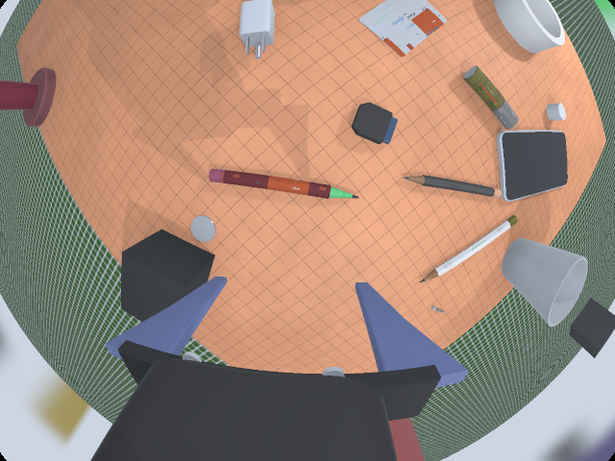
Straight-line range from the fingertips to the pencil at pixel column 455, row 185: 17.3 cm.
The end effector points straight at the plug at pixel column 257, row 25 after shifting 3.1 cm to the left and 17.4 cm up.
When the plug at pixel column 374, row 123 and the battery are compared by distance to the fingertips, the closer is the plug.
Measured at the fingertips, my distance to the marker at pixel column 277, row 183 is 9.1 cm.
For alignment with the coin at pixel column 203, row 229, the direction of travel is left.
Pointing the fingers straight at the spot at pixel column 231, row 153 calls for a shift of 5.8 cm to the left and 7.1 cm up.
